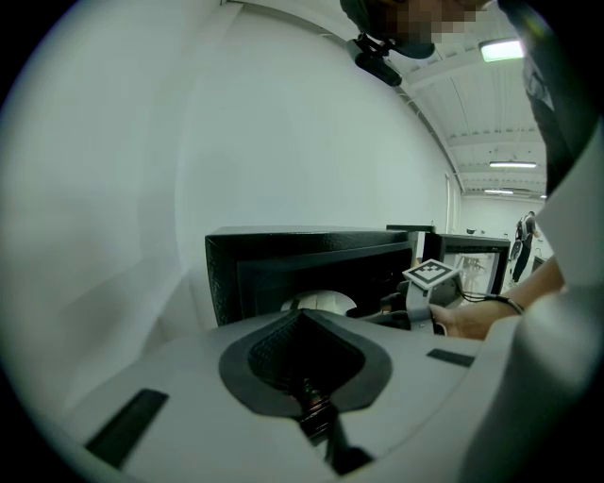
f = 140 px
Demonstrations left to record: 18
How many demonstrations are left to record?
There are 18 demonstrations left to record.
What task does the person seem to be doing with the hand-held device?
Handling something at a black box-like unit
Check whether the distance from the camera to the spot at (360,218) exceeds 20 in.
yes
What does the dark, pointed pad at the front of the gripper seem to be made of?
It seems to be made of black rubber or soft plastic.
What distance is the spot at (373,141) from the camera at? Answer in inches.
33.2 in
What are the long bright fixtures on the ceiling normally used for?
Lighting the room
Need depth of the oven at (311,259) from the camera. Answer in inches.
5.3 in
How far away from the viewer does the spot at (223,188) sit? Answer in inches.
19.2 in
